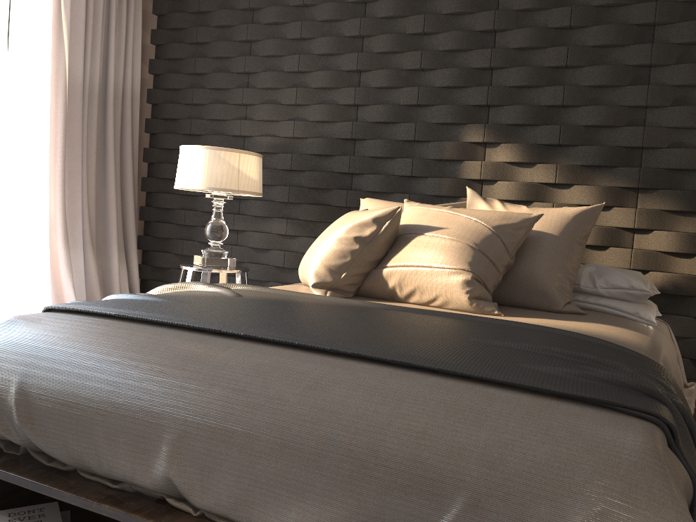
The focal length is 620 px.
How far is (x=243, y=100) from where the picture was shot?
13.0ft

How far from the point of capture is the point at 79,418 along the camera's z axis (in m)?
1.50

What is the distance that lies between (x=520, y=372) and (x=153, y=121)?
12.0 feet

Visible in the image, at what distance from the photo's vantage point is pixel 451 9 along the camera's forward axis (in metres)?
3.31

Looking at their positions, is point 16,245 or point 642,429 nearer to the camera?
point 642,429

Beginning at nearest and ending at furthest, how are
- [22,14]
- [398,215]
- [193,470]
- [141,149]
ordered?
[193,470] < [398,215] < [22,14] < [141,149]

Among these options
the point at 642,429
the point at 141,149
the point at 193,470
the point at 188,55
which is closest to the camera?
the point at 642,429

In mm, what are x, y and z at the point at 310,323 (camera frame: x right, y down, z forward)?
(-100, 172, 1714)

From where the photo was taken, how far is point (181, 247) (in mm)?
4240

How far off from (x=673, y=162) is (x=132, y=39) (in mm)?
3487

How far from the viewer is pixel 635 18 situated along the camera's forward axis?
288 cm

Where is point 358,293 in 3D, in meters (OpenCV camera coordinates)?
(0.04, 0.13, 2.48)

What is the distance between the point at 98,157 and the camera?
4.19 m

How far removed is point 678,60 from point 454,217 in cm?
145

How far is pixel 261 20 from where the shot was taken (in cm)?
393

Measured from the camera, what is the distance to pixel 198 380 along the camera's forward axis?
1434 mm

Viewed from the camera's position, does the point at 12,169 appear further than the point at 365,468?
Yes

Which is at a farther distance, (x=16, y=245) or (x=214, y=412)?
(x=16, y=245)

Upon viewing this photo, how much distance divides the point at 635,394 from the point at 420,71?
2.55 metres

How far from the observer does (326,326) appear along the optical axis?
169 centimetres

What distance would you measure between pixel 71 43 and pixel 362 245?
2.55m

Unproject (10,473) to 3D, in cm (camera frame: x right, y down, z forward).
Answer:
(-78, 50, 155)

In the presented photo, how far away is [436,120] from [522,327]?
183 centimetres
